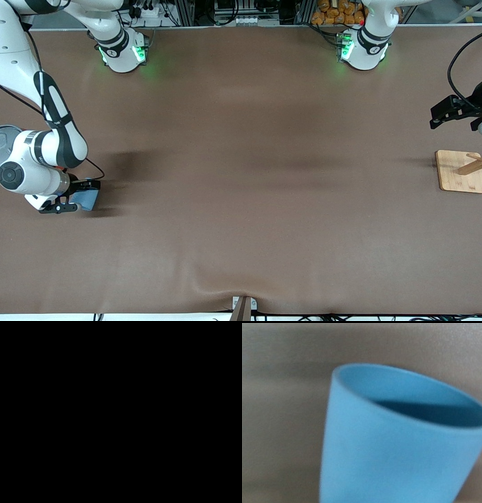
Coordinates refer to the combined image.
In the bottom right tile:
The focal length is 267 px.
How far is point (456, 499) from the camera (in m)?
0.18
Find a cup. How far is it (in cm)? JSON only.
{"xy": [400, 470], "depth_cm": 10.2}
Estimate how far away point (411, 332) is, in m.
0.15
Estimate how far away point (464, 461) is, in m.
0.11
